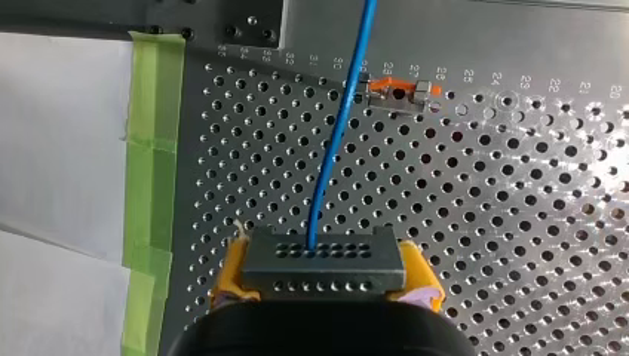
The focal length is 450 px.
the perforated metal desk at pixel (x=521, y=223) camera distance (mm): 343
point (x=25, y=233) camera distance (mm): 460
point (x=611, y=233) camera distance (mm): 329
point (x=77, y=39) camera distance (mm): 410
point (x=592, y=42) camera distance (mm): 313
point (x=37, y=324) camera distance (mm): 477
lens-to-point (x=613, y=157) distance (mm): 321
